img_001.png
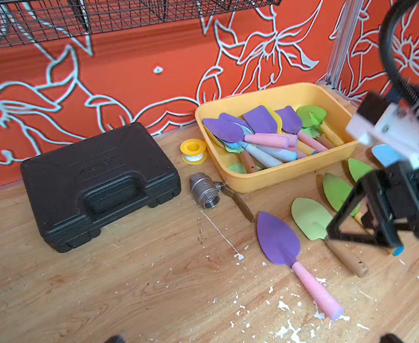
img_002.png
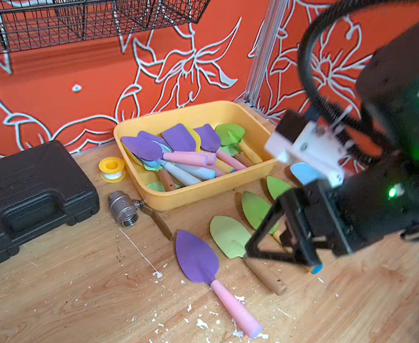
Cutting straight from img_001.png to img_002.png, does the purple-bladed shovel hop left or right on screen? Left
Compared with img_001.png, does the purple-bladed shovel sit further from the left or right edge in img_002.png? Right
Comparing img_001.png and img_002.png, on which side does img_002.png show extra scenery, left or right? Right
